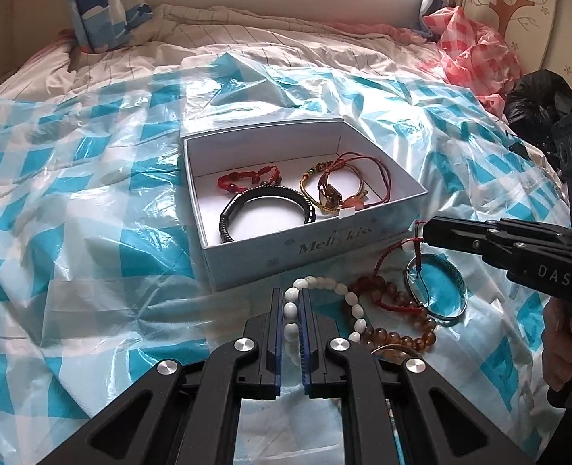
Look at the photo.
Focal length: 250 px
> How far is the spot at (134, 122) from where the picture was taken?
11.9 inches
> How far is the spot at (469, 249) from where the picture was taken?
4.9 inches
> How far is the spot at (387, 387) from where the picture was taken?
2.5 inches
